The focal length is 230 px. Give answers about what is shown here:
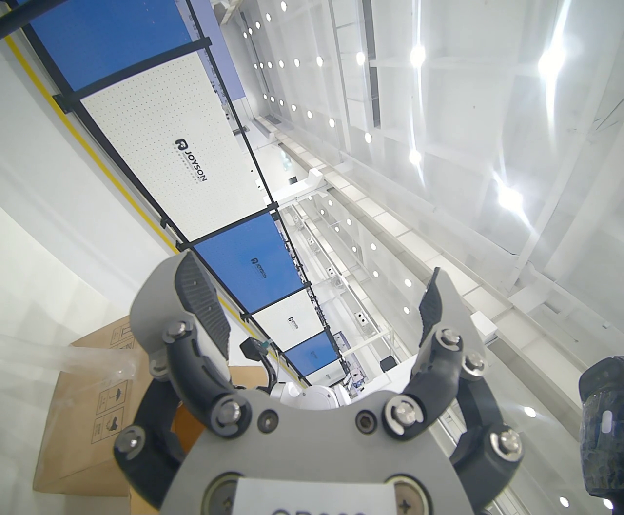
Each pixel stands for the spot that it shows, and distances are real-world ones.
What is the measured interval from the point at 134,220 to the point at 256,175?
1.211 metres

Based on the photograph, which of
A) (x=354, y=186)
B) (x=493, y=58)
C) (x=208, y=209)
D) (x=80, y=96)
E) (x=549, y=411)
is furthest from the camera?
(x=354, y=186)

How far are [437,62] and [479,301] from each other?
5.199 metres

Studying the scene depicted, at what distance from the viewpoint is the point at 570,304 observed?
4.104m

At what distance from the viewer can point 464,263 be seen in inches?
238.04

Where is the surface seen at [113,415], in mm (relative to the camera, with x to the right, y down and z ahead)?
(-263, 204, 279)

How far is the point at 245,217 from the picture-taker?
104.18 inches

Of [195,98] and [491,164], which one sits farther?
[491,164]

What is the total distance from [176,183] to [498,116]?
5.156m

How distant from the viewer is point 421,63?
178.17 inches

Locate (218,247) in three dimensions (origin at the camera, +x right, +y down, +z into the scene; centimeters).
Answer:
(-117.2, -12.7, 276.4)

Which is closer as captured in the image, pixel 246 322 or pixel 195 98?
pixel 195 98

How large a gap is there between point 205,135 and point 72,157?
943mm

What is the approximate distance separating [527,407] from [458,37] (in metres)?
7.455

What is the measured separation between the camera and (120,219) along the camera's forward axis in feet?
5.662

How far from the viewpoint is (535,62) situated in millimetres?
2980

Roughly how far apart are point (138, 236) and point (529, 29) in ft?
18.184

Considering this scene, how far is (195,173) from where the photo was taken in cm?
213.2

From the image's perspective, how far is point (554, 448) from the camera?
401.6 cm

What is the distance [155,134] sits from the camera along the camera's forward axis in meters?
1.820

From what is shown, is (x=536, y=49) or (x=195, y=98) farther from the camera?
(x=536, y=49)

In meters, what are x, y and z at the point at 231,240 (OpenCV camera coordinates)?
(-1.020, -0.203, 2.770)

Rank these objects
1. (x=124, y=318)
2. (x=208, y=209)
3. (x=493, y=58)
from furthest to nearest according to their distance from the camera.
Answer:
(x=493, y=58)
(x=208, y=209)
(x=124, y=318)
